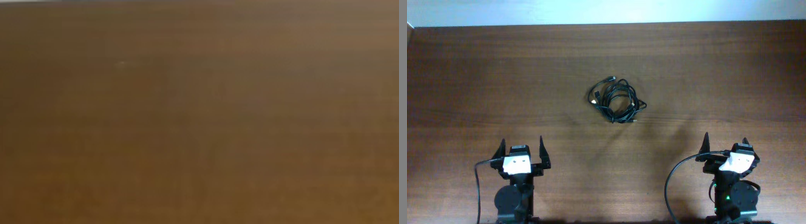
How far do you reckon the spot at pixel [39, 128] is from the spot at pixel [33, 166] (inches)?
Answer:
approx. 1.9 inches
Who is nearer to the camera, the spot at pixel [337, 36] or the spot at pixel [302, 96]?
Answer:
the spot at pixel [302, 96]
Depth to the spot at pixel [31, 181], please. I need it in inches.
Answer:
approx. 15.4 inches
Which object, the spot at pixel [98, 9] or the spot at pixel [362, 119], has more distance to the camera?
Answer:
the spot at pixel [98, 9]
